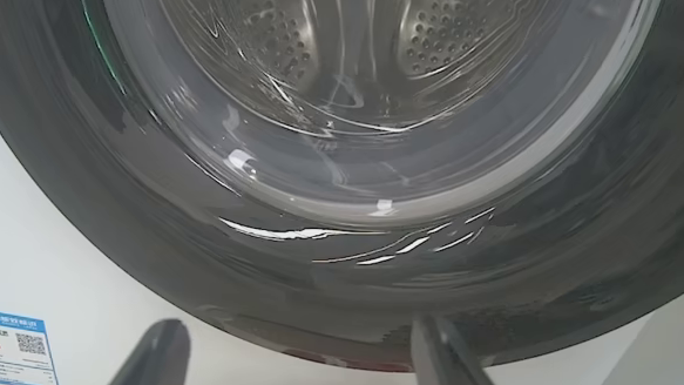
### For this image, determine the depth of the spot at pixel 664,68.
0.34 meters

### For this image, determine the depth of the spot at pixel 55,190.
0.39 meters

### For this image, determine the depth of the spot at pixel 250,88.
0.43 meters

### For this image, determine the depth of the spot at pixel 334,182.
0.43 meters

